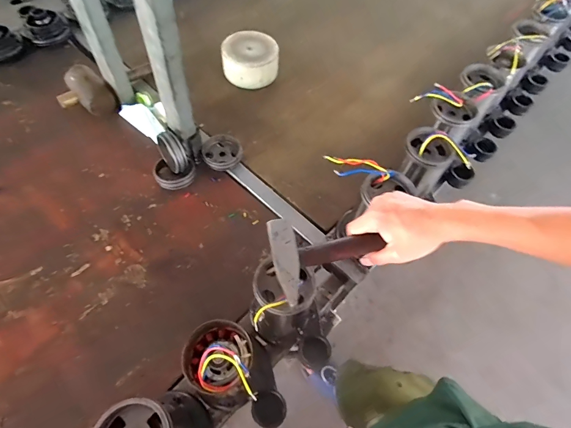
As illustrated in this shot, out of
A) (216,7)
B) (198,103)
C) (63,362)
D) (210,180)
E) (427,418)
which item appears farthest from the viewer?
(216,7)

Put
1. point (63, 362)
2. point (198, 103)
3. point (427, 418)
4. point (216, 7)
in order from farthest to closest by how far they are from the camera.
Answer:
point (216, 7) > point (198, 103) > point (63, 362) > point (427, 418)

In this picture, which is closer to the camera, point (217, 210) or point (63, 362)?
point (63, 362)

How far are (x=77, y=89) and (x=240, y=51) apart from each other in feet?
1.360

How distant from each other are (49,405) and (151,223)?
0.355 m

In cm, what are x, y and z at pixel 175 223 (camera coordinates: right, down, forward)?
(-23.7, 2.0, 74.4)

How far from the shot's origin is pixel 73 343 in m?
0.613

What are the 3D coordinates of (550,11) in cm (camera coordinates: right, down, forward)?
(72.1, -54.9, 94.3)

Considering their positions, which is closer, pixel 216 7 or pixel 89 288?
pixel 89 288

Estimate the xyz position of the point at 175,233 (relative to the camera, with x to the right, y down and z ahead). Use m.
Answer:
(-0.232, 0.042, 0.732)

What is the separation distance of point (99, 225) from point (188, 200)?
192 mm

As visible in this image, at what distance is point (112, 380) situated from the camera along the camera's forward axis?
0.589 metres

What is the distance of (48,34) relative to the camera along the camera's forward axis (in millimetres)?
1006

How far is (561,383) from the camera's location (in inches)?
54.87

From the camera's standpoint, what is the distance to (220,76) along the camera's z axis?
0.963m

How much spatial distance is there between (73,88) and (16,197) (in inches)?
11.34

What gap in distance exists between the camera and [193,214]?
75.7 cm

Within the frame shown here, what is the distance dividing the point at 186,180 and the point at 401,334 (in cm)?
109.4

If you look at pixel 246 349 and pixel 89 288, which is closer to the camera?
pixel 246 349

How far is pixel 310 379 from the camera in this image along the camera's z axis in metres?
1.261

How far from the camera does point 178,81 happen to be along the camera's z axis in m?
0.636

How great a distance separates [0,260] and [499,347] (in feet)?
5.860

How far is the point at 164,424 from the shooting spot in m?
0.404
